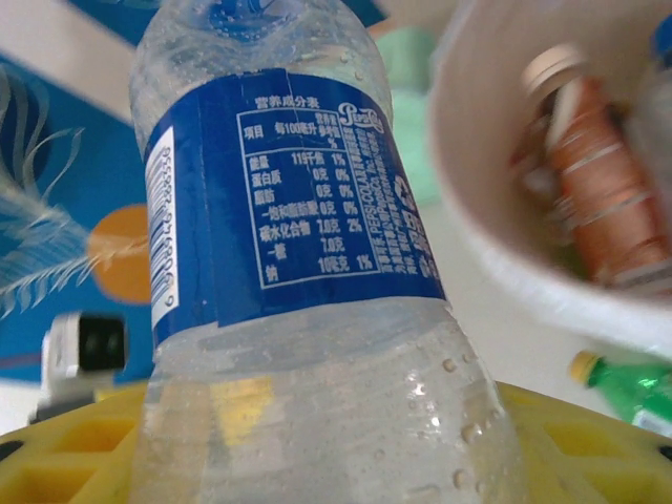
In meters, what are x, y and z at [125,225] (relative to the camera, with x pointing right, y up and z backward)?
(-0.327, 0.042, -0.644)

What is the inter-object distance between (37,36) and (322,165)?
68.3 centimetres

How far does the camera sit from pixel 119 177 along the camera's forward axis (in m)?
0.634

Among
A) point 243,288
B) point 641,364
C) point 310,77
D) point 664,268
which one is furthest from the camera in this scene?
point 641,364

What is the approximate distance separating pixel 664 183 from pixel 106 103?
0.680 metres

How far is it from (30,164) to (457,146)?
0.578 meters

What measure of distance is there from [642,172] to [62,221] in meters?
0.663

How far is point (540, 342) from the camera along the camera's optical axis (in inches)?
17.23

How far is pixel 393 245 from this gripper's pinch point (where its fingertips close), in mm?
43

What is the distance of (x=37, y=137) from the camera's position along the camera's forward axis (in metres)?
0.559

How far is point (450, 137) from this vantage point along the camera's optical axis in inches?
9.85

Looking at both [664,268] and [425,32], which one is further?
[425,32]

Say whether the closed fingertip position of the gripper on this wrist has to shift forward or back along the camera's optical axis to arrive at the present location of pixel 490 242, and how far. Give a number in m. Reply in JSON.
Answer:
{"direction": "forward", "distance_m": 0.097}

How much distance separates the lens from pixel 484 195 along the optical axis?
26.4 centimetres

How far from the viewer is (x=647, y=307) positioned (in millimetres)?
141

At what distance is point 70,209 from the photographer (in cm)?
59.1

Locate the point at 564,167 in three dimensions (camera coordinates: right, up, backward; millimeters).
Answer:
(129, 47, -230)

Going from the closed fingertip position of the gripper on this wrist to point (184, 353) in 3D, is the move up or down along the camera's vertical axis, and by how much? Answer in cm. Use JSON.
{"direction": "up", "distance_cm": 1.9}

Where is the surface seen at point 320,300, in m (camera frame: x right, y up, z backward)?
(-0.002, -0.007, -0.061)

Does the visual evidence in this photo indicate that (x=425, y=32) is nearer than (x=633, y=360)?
No

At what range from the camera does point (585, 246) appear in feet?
0.728

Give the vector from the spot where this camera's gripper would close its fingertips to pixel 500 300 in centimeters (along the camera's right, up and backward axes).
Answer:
(19.4, -2.4, -38.9)

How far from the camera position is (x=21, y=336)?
1.839ft

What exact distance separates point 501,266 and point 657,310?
0.060 m

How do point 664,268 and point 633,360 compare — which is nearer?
point 664,268

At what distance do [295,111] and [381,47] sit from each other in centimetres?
41.0

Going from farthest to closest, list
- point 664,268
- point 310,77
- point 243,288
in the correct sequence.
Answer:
point 664,268 > point 310,77 > point 243,288
